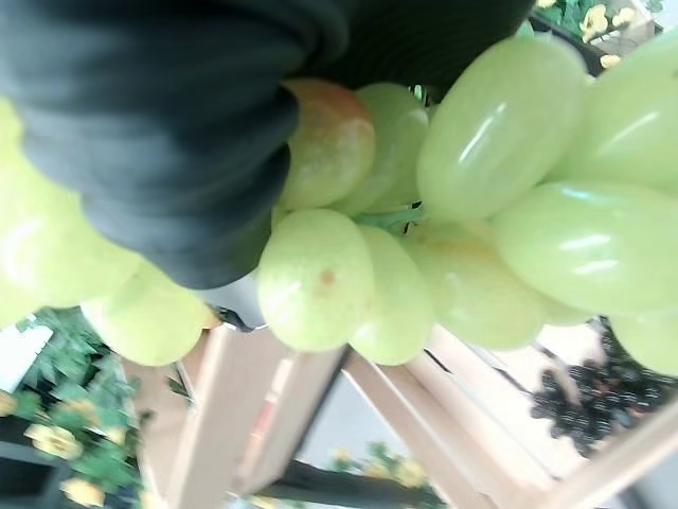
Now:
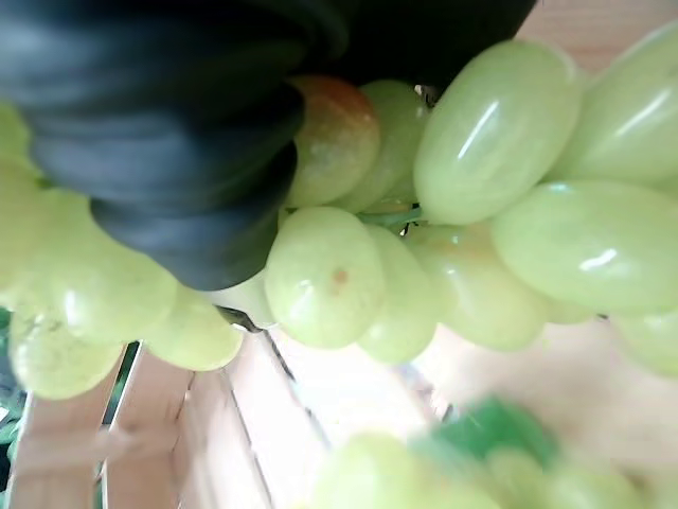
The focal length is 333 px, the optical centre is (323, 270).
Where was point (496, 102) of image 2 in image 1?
moved
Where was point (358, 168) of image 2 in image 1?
moved
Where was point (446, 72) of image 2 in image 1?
on the gripper
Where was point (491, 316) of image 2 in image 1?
moved
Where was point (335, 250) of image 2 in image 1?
moved
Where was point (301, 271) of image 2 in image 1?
moved
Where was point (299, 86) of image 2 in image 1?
on the gripper
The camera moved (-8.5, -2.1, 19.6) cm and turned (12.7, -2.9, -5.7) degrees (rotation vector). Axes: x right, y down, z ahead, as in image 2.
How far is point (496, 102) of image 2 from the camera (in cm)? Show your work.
Match in image 1: it moved, so can't triangulate
Depth ≈ 6.1 cm
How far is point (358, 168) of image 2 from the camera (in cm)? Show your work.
Match in image 1: it moved, so can't triangulate
Depth ≈ 7.5 cm
